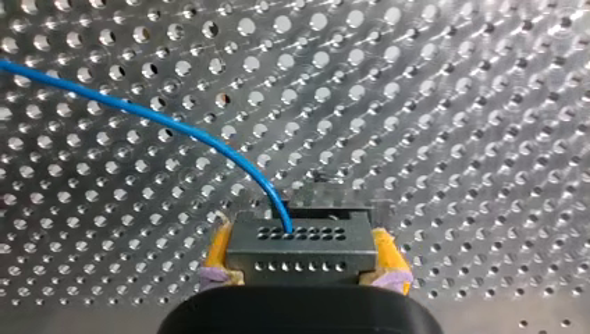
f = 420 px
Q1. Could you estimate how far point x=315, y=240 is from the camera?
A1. Approx. 12.3 centimetres.

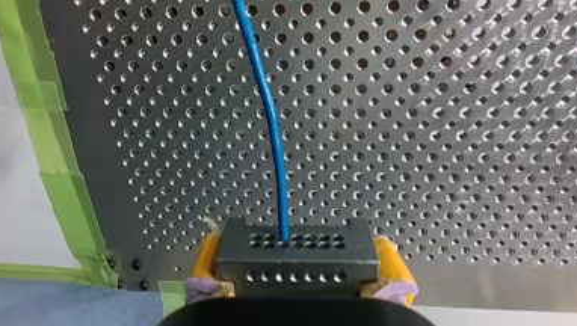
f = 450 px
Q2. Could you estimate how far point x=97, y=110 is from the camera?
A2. Approx. 39.4 centimetres.

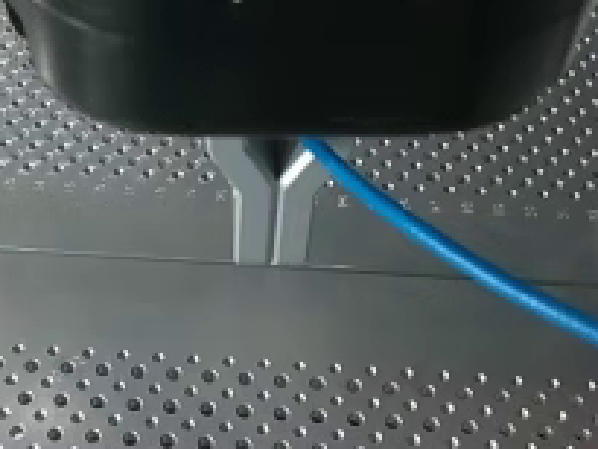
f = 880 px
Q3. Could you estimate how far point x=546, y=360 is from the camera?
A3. Approx. 52.2 centimetres.

